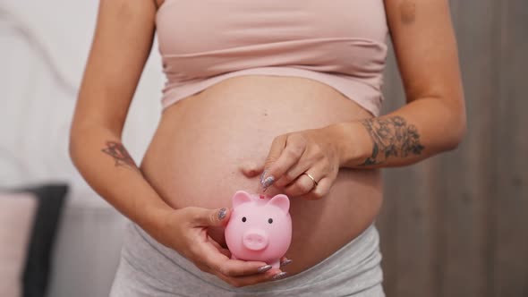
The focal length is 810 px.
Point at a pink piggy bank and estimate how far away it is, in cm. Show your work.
Location: (259, 228)
Endpoints: (259, 195), (259, 260)
Span in pixels = 260 - 195 = 65 px
Actual span ≈ 8.5 cm
Distance = focal length · actual span / span in pixels = 810 · 8.5 / 65 = 105.9 cm
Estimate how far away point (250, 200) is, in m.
1.072
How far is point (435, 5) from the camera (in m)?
1.297
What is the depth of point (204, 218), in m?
1.061
